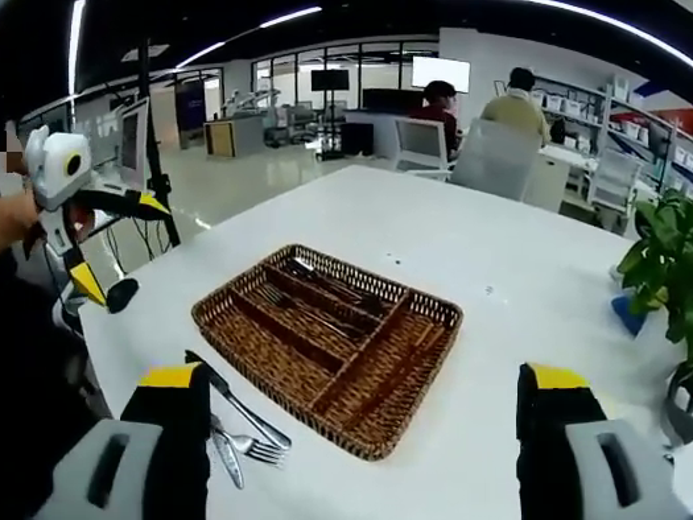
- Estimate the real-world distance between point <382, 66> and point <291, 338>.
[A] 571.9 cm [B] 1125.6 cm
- A
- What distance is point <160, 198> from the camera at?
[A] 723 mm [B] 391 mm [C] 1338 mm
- A
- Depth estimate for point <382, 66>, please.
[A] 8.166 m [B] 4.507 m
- B
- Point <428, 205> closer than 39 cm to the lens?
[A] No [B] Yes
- A
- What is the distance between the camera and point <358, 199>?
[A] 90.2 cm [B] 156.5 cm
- A
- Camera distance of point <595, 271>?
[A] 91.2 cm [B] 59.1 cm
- B
